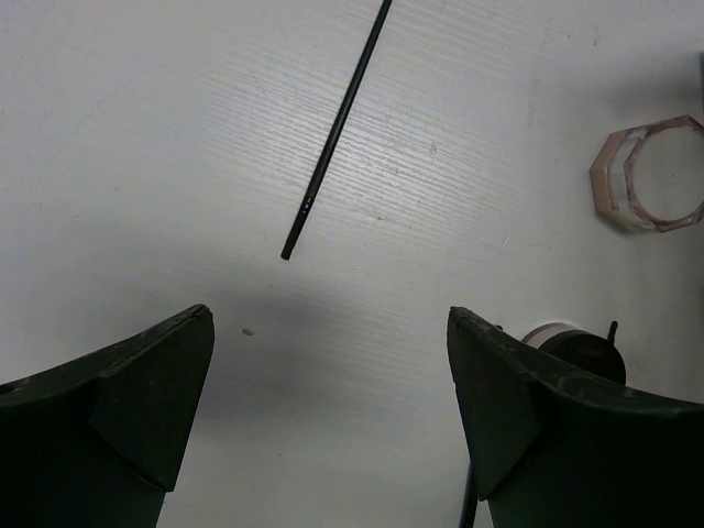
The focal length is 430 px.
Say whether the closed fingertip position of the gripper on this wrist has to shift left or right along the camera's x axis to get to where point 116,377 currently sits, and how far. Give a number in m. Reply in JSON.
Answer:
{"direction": "left", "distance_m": 0.041}

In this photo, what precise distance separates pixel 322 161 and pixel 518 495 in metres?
0.20

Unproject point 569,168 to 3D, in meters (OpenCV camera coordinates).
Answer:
(0.140, -0.062, 0.267)

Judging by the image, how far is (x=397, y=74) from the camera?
0.24 m

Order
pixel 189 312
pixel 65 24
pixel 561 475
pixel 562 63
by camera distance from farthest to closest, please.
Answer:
pixel 562 63 → pixel 65 24 → pixel 189 312 → pixel 561 475

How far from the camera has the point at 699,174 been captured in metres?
0.25

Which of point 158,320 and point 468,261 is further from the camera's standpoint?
point 468,261

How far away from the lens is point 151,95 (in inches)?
8.95

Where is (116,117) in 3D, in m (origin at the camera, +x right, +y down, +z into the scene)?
(-0.120, -0.080, 0.226)

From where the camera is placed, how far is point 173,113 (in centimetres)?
23.0

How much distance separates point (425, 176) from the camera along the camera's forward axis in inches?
10.00

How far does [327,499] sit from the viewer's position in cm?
27.1

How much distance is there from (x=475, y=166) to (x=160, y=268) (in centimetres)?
19.2

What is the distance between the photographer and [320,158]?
0.798 ft

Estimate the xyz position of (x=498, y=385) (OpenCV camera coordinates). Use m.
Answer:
(0.036, 0.027, 0.099)

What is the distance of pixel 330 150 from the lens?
24.3 cm

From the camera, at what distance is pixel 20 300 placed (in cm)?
23.1

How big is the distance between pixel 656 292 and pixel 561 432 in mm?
278

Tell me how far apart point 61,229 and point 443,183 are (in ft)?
0.70

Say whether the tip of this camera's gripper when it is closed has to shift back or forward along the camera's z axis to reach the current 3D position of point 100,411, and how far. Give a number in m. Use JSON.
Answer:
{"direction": "back", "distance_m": 0.067}

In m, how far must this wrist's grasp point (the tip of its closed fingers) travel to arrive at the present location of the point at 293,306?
0.11

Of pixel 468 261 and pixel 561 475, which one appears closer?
pixel 561 475

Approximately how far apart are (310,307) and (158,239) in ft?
0.30

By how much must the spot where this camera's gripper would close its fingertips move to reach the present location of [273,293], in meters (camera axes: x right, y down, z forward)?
(-0.035, -0.002, 0.100)

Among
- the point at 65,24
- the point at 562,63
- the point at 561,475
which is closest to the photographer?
the point at 561,475

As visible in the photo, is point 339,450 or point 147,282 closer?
point 147,282

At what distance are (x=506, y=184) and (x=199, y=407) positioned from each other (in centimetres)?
22.7
